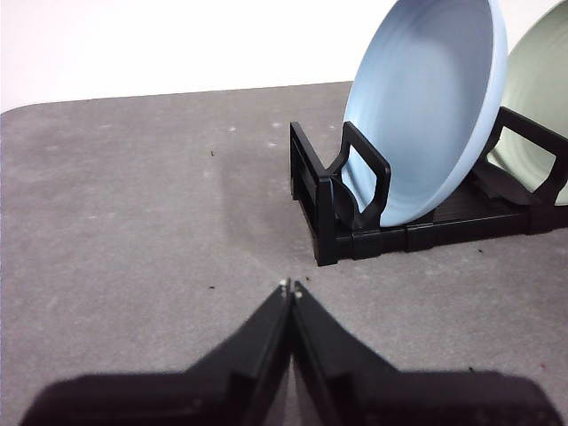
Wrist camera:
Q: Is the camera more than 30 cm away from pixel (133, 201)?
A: yes
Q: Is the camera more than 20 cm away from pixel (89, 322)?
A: yes
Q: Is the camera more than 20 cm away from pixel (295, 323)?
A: no
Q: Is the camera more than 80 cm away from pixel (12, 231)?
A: no
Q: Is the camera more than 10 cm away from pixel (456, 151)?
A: yes
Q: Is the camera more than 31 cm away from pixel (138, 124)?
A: yes
